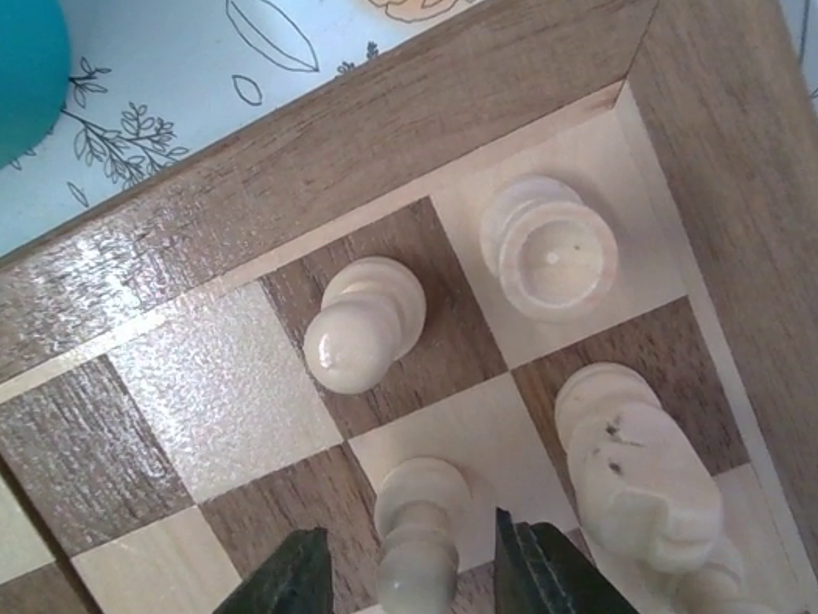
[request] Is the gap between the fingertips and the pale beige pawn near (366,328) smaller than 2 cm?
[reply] no
